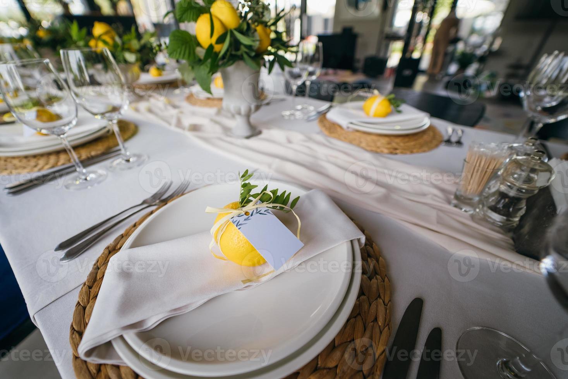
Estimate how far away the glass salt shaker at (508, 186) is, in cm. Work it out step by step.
Edge pixels: (543, 152), (487, 222)
True size: about 13.9 cm
Apparent size = sqrt((543 - 487)^2 + (222 - 152)^2) = 90 px
Focal length: about 230 px
Distance from the camera = focal length * true size / apparent size = 230 * 13.9 / 90 = 35.5 cm
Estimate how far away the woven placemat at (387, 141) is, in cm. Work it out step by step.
Edge pixels: (318, 127), (443, 139)
True size: about 35.4 cm
Apparent size = sqrt((443 - 318)^2 + (139 - 127)^2) = 126 px
Distance from the camera = focal length * true size / apparent size = 230 * 35.4 / 126 = 64.6 cm
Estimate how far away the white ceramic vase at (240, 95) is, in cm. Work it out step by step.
Edge pixels: (239, 61), (241, 138)
True size: about 22.7 cm
Apparent size = sqrt((241 - 239)^2 + (138 - 61)^2) = 77 px
Distance from the camera = focal length * true size / apparent size = 230 * 22.7 / 77 = 67.8 cm
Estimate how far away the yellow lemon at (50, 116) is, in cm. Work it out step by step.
Edge pixels: (35, 117), (61, 117)
True size: about 5.5 cm
Apparent size = 61 - 35 = 26 px
Distance from the camera = focal length * true size / apparent size = 230 * 5.5 / 26 = 48.7 cm
